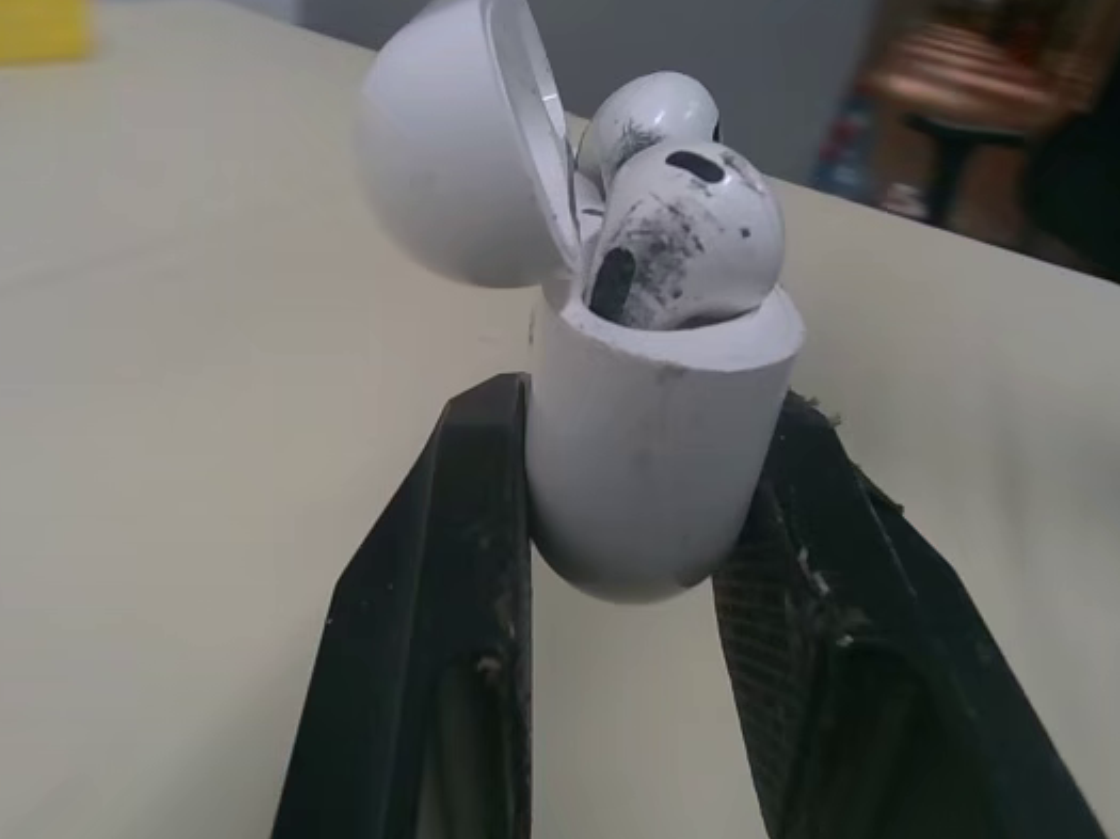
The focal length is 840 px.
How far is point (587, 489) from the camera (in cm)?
6.6
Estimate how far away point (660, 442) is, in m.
0.062
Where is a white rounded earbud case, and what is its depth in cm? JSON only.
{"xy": [647, 421], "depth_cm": 6.2}
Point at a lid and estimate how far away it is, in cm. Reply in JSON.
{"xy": [464, 154], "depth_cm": 5.9}
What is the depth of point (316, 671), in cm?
5.8
